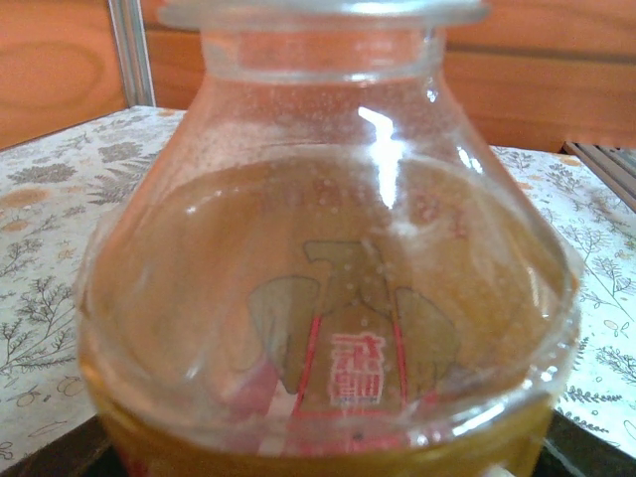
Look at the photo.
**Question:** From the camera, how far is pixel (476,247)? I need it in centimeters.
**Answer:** 29.4

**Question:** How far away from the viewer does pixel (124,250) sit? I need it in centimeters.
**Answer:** 28.1

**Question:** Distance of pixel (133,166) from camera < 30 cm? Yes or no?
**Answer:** No.

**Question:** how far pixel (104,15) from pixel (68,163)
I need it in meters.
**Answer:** 0.344

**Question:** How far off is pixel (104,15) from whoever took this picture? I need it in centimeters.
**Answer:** 62.6

